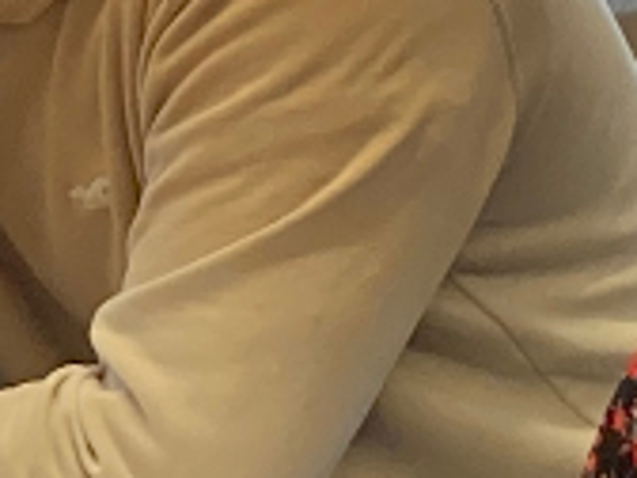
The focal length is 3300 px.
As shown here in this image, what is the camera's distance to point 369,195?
4.79 feet

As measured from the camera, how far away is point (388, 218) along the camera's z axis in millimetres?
1468

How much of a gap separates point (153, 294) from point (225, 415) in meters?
0.07

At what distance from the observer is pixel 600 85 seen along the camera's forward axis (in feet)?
5.31

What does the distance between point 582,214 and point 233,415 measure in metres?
0.26

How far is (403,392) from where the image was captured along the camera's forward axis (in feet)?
5.17

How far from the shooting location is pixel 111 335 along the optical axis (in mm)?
1479

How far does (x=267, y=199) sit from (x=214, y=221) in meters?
0.03

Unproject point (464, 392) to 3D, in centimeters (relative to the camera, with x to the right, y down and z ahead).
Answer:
(7, 7, 159)

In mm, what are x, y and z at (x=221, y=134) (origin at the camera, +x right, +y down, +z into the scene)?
(-43, -46, 1470)

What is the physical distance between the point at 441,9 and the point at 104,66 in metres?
0.18

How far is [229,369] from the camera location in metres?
1.44

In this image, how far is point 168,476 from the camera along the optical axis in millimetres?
1438

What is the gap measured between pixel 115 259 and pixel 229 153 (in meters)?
0.18

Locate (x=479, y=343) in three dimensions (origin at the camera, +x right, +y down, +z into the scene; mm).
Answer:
(76, 50, 1598)

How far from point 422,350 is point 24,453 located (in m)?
0.22

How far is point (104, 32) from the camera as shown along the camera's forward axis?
61.7 inches

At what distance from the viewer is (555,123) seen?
62.4 inches
